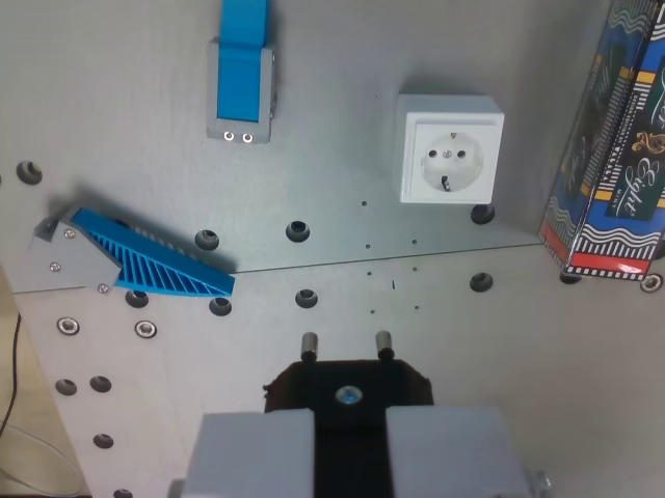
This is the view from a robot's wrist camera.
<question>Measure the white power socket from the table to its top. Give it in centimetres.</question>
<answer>5.3cm</answer>
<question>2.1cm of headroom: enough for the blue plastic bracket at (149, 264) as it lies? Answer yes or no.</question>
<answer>no</answer>
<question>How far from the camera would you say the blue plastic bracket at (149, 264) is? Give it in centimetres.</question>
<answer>45.3cm</answer>
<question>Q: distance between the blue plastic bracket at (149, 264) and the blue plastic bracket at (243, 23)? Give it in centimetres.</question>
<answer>18.2cm</answer>
